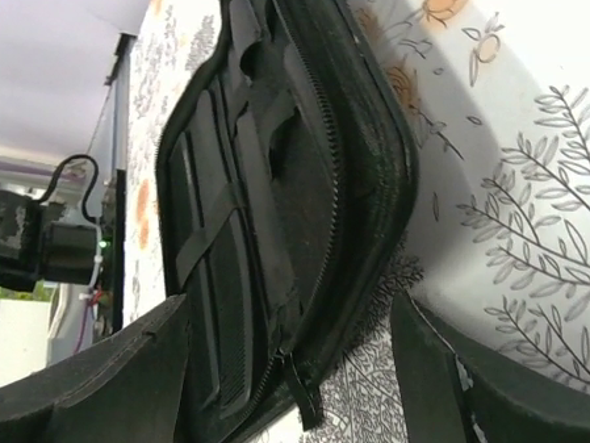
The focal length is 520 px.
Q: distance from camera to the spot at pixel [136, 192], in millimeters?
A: Maybe 493 mm.
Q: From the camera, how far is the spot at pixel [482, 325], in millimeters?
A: It's about 131 mm away.
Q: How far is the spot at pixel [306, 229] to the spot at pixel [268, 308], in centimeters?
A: It comes to 5.0 cm.
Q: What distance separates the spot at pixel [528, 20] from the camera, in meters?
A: 0.135 m.
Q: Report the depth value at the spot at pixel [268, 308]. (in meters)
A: Its depth is about 0.210 m.
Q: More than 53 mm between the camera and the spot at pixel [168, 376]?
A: yes
